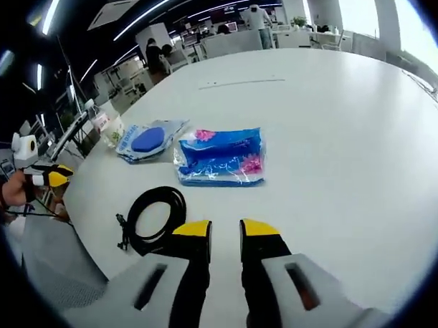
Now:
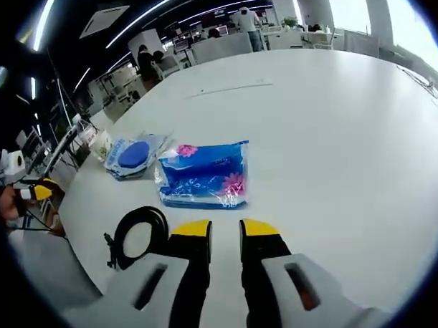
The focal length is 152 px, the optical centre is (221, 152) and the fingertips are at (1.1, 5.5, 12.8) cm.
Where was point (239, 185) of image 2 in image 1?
[256, 164]
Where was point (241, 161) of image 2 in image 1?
[260, 142]
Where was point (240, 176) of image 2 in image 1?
[258, 157]
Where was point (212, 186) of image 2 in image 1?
[231, 166]
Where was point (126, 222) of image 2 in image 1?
[140, 202]
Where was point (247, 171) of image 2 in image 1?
[265, 152]
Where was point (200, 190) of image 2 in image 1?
[218, 170]
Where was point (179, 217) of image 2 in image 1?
[196, 196]
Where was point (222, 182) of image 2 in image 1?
[240, 162]
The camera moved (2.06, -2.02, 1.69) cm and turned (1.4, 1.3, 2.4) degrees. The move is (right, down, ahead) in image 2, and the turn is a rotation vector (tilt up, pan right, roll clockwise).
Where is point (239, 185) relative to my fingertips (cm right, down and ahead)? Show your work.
Match in image 1: (256, 164)
Lens distortion: small
With the camera's turn undone = (256, 164) rotated by (-1.4, -1.3, -2.4) degrees = (253, 166)
Shift in y = 166 − 185 = -19 px
Pixels from centre = 166 − 152 = 14 px
Depth = (focal length × move down − pixels from centre × move ahead) / shift = (152 × (-2.02) − 14 × 1.69) / (-19) = (-307.04 − 23.66) / (-19) = -330.7 / (-19) = 17.4 cm
Right of the camera = (x − centre x) × depth / focal length = (239 − 221) × 17.4 / 152 = 2.1 cm
Down from the camera = (y − centre y) × depth / focal length = (185 − 152) × 17.4 / 152 = 3.8 cm
From the fingertips = (right, down, depth) − fingertips = (2.1, 3.8, 17.4) − (1.1, 5.5, 12.8) = (1.0, -1.7, 4.6) cm
Between the fingers? no
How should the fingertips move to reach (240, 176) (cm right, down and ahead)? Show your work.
Match in image 1: (258, 157)
Lens distortion: small
With the camera's turn undone = (258, 157) rotated by (-1.4, -1.3, -2.4) degrees = (255, 159)
Shift in y = 159 − 176 = -17 px
Pixels from centre = 159 − 152 = 7 px
Depth = (focal length × move down − pixels from centre × move ahead) / shift = (152 × (-2.02) − 7 × 1.69) / (-17) = (-307.04 − 11.83) / (-17) = -318.87 / (-17) = 18.8 cm
Right of the camera = (x − centre x) × depth / focal length = (240 − 221) × 18.8 / 152 = 2.4 cm
Down from the camera = (y − centre y) × depth / focal length = (176 − 152) × 18.8 / 152 = 3.0 cm
From the fingertips = (right, down, depth) − fingertips = (2.4, 3.0, 18.8) − (1.1, 5.5, 12.8) = (1.3, -2.5, 6.0) cm
Between the fingers? no
